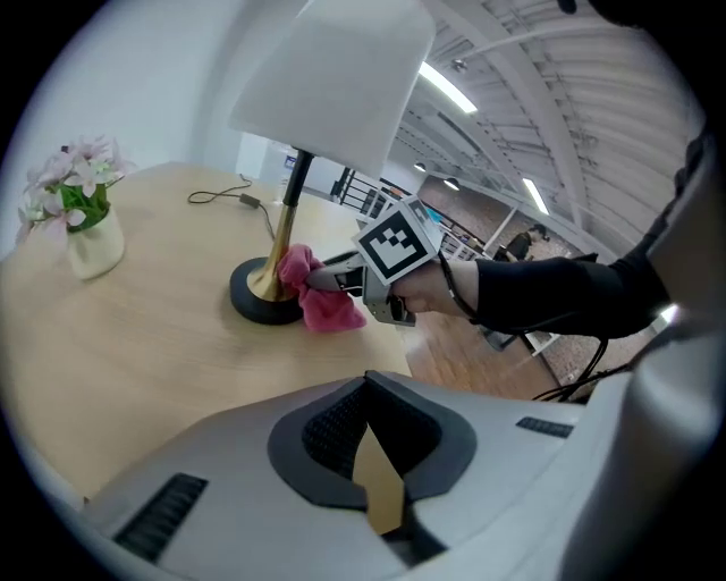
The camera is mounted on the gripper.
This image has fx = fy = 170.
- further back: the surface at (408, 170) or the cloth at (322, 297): surface at (408, 170)
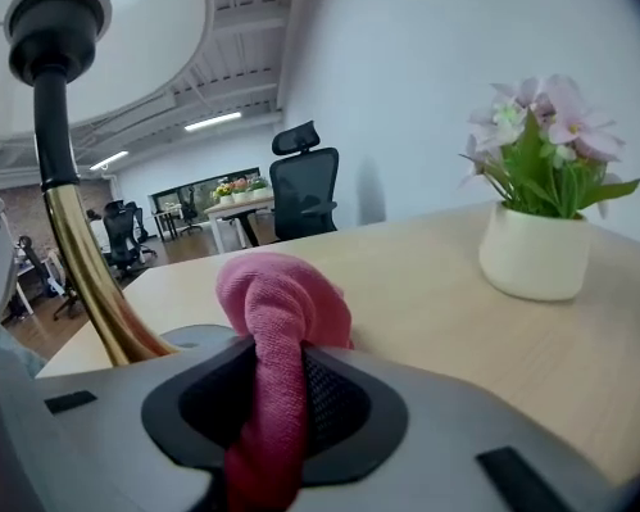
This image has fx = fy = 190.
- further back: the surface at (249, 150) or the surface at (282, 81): surface at (249, 150)
